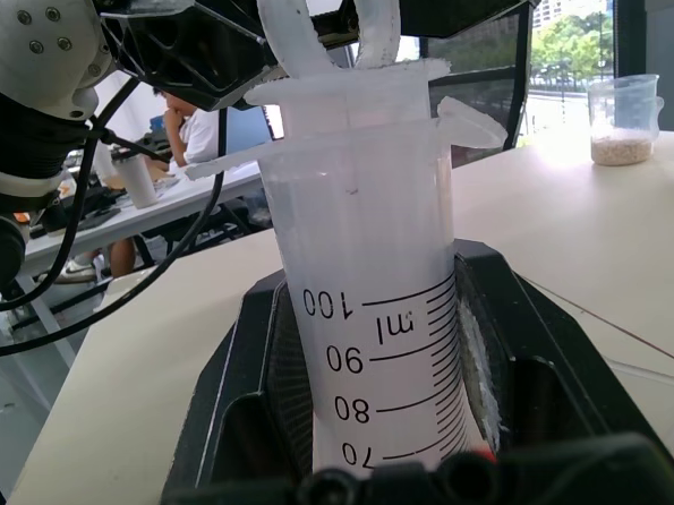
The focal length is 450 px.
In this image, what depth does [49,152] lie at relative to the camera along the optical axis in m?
0.23

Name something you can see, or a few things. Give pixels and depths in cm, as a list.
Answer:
- syringe barrel (370, 353): 7.7 cm

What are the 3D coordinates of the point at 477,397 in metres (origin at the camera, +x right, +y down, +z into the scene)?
(0.023, 0.024, 0.073)

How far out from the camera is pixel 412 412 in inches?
3.20

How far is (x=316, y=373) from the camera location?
0.266 ft

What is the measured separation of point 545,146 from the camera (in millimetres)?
775

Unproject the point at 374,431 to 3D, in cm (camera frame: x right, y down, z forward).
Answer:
(0.7, 3.3, 8.2)

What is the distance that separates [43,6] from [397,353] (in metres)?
0.20

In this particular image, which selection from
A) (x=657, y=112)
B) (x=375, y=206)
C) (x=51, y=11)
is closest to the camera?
(x=375, y=206)

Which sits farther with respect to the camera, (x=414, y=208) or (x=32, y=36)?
(x=32, y=36)

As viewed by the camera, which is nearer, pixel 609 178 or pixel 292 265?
pixel 292 265

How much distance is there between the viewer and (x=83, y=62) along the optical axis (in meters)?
0.20

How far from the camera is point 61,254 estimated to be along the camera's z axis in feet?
0.85

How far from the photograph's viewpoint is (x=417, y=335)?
0.254ft

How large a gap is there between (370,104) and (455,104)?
1.5 centimetres

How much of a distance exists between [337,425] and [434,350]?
0.075ft

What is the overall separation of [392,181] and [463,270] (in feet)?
0.07

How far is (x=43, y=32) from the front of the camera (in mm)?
183
